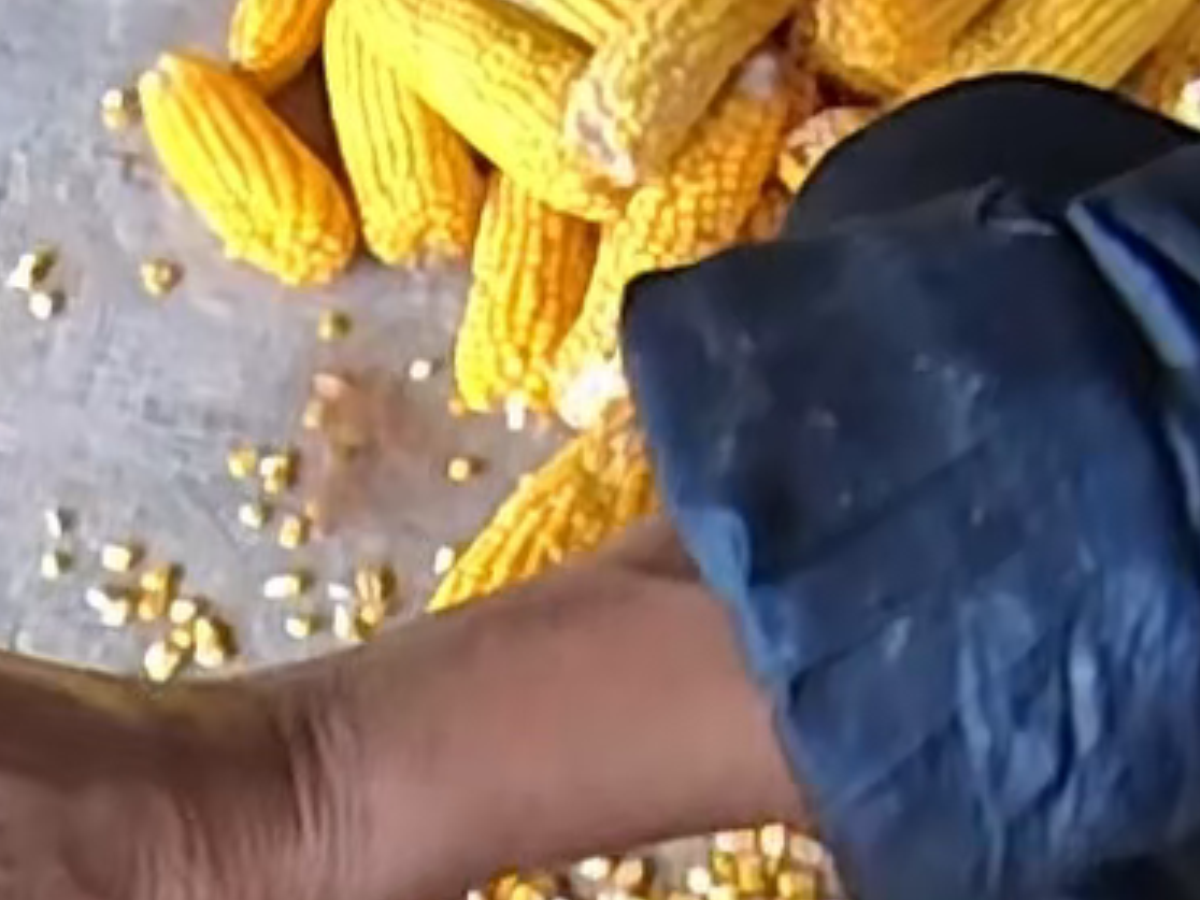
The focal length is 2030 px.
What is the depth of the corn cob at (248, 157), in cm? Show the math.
Edges: (153, 65), (337, 278)
Real size ≈ 11.9 cm
Size in the image = √((337 - 153)² + (278 - 65)²) = 281 px
Distance from the camera = focal length · real size / size in the image = 2030 · 11.9 / 281 = 86.0 cm
